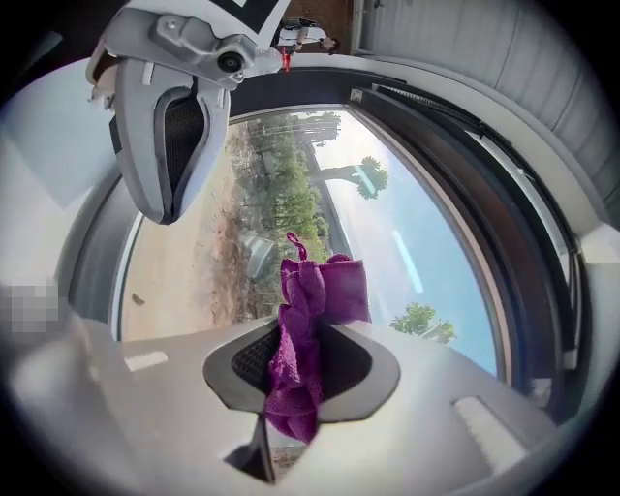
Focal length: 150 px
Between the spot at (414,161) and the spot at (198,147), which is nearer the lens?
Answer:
The spot at (198,147).
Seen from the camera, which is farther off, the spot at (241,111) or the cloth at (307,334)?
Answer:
The spot at (241,111).
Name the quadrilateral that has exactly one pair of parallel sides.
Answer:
A trapezoid (trapezium in British English)
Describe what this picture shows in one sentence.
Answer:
A gripper holds a purple cloth in front of a window, with trees, bare ground and blue sky visible through the glass, and another gripper-like device at the upper left.
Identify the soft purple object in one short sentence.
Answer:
It is a purple cloth with a small hanging loop.
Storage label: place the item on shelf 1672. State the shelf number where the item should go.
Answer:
Shelf 1672
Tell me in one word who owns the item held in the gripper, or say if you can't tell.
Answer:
Unknown
